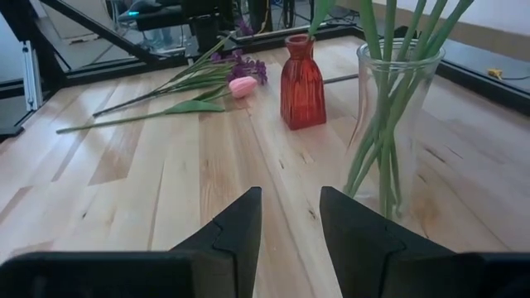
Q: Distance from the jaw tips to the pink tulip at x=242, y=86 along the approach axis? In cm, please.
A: 36.6 centimeters
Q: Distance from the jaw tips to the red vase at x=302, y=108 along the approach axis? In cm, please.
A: 25.1 centimeters
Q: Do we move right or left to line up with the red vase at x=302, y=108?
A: right
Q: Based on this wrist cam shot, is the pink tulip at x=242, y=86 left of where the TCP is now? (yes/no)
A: yes
